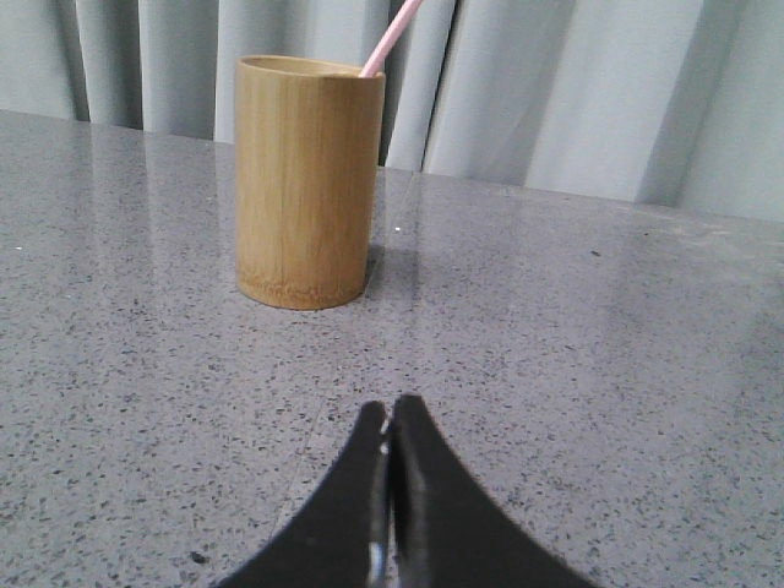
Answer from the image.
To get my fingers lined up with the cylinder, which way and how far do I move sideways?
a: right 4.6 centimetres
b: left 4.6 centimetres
b
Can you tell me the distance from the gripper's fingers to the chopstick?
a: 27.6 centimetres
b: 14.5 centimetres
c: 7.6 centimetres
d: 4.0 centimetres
a
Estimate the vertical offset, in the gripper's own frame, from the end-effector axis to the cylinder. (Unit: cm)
Up 0.9 centimetres
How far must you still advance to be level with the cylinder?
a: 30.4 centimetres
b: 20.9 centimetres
b
